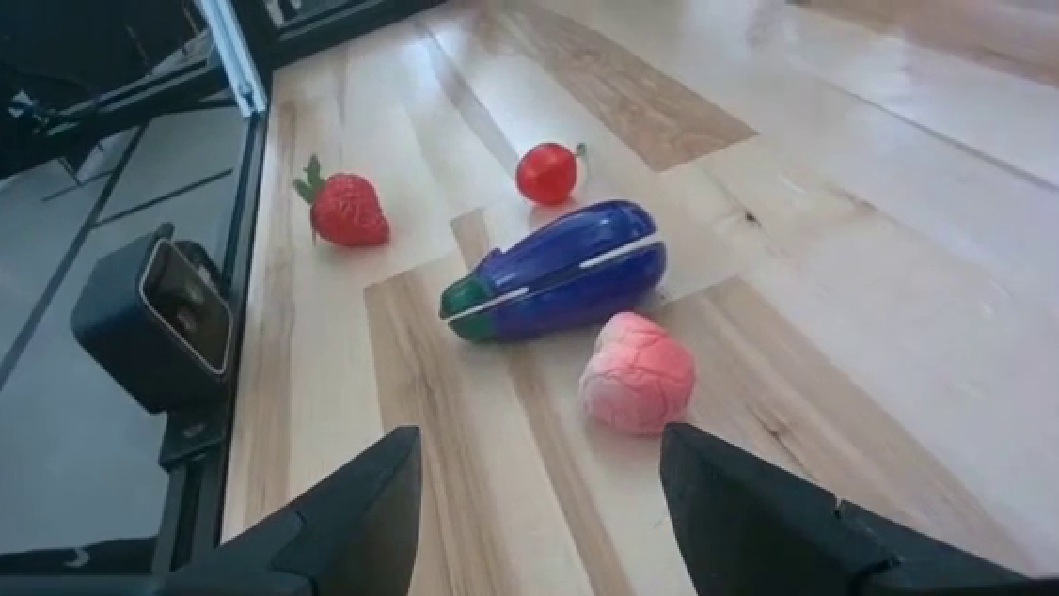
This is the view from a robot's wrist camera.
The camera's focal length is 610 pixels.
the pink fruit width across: 2.5 cm
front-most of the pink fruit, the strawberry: the pink fruit
